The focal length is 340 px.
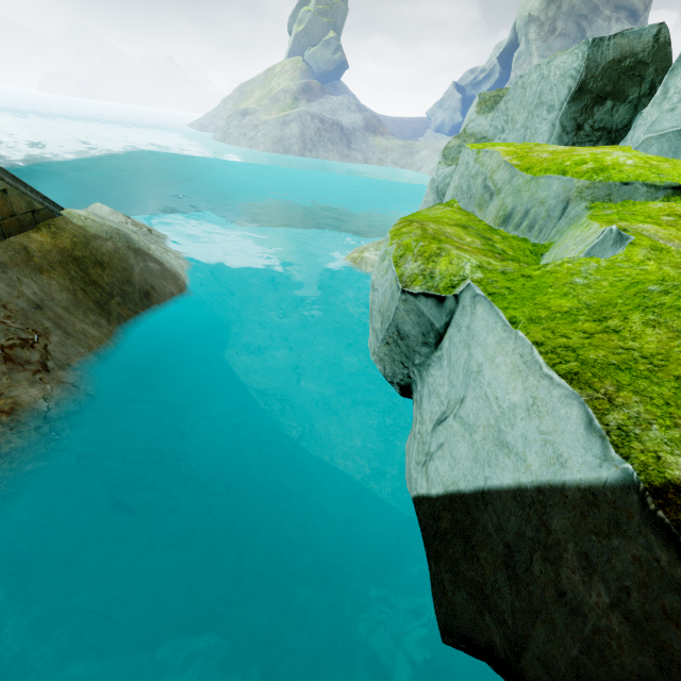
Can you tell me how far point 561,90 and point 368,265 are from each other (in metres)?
5.17

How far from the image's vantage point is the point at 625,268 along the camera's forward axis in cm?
192

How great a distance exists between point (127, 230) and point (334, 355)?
520 centimetres

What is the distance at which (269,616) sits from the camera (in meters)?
3.09

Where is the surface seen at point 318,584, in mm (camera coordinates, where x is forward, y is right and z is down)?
(3348, -214, 2401)

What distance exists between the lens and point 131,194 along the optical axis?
3850 cm

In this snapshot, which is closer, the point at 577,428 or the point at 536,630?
the point at 577,428

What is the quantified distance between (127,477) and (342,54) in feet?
235

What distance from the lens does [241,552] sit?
138 inches

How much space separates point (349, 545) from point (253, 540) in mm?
1029

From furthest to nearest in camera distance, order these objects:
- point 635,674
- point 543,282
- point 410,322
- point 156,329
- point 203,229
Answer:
1. point 203,229
2. point 156,329
3. point 410,322
4. point 543,282
5. point 635,674

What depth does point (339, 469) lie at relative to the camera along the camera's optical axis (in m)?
4.50

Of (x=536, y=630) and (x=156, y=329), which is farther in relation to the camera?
(x=156, y=329)

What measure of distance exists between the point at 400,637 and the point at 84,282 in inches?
244

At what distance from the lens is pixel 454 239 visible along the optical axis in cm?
310

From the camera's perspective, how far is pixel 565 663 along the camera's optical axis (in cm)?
131

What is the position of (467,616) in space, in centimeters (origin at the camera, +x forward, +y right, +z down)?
(209, 78, 169)

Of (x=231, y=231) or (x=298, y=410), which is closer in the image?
(x=298, y=410)

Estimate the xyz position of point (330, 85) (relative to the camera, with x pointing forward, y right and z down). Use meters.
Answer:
(58.47, -1.74, -43.76)

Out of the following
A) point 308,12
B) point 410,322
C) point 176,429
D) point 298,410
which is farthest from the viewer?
point 308,12

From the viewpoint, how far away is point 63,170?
53.0 metres

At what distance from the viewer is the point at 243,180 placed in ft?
115

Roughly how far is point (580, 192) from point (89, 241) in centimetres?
700
